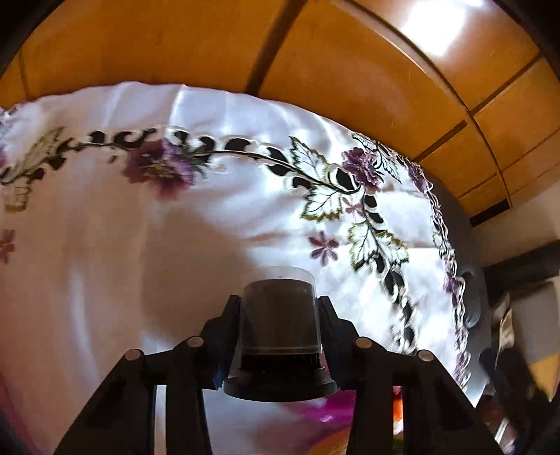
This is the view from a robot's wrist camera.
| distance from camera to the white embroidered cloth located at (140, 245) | 4 in |
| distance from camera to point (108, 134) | 5 in |
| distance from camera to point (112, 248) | 4 in |
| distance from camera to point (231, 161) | 6 in |
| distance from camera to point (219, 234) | 5 in |
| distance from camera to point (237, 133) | 7 in |
